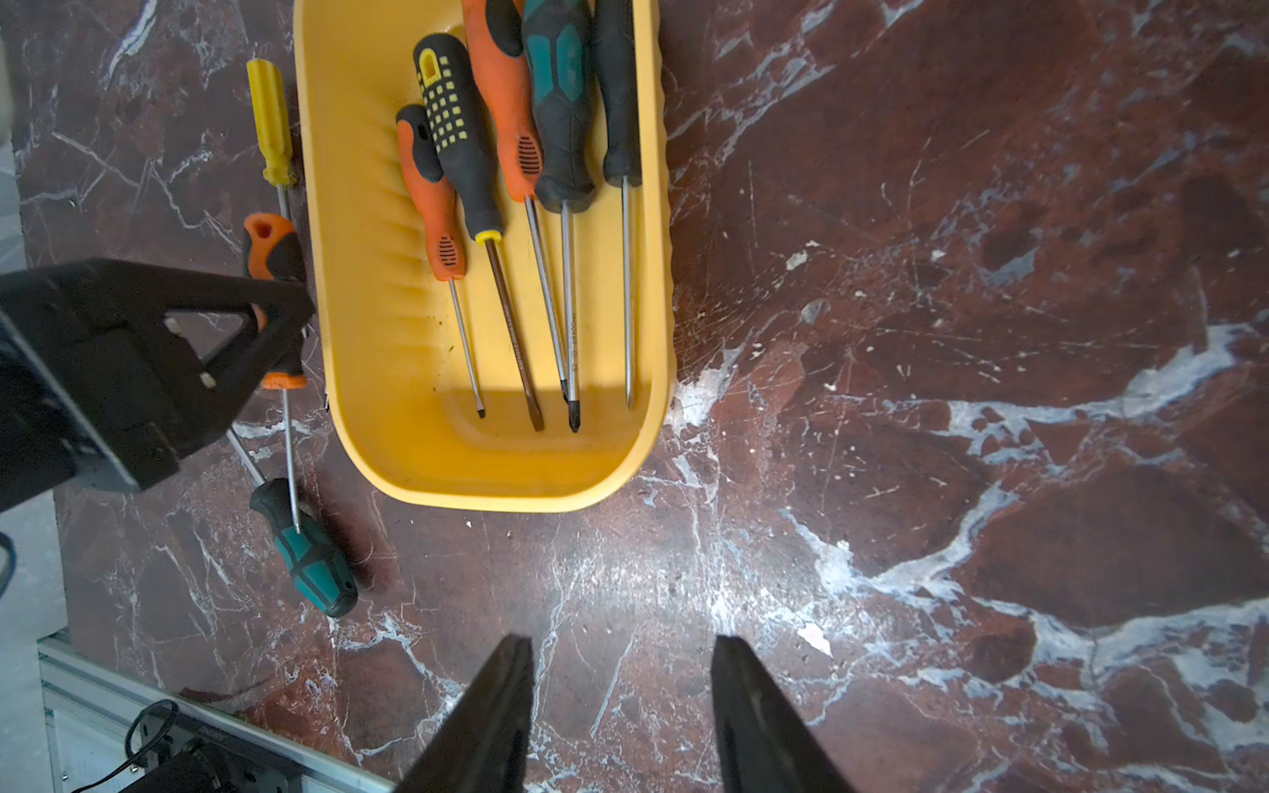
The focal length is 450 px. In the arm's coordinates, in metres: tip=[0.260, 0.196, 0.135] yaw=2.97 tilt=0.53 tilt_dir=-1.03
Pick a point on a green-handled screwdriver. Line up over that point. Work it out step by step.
Green-handled screwdriver: at (552, 28)
Where the gripper would land: (719, 491)
Offset right in the image ≈ -0.068 m
Offset up in the image ≈ 0.191 m
Image right, in the arm's axes = (cos(yaw), sin(yaw)) = (cos(2.97), sin(2.97)) = (-0.985, 0.171)
Image up, in the arm's axes = (-sin(yaw), cos(yaw)) = (-0.171, -0.985)
Move = offset right × image right + offset up × image up = -0.068 × (-0.985, 0.171) + 0.191 × (-0.171, -0.985) = (0.034, -0.200) m
Goal = tip + move = (0.260, 0.196) + (0.034, -0.200) = (0.294, -0.004) m
Length of the move = √(0.034² + (-0.200)²) = 0.203 m
Lined up already (within 0.02 m)? 0.203 ≥ 0.02, so no
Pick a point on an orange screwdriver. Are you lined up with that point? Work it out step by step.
Orange screwdriver: at (433, 196)
Where the gripper would land: (719, 491)
Offset right in the image ≈ -0.148 m
Offset up in the image ≈ 0.140 m
Image right, in the arm's axes = (cos(yaw), sin(yaw)) = (cos(2.97), sin(2.97)) = (-0.985, 0.171)
Image up, in the arm's axes = (-sin(yaw), cos(yaw)) = (-0.171, -0.985)
Move = offset right × image right + offset up × image up = -0.148 × (-0.985, 0.171) + 0.140 × (-0.171, -0.985) = (0.122, -0.163) m
Goal = tip + move = (0.260, 0.196) + (0.122, -0.163) = (0.382, 0.033) m
Length of the move = √(0.122² + (-0.163)²) = 0.204 m
Lined up (within 0.02 m)? 0.204 ≥ 0.02, so no
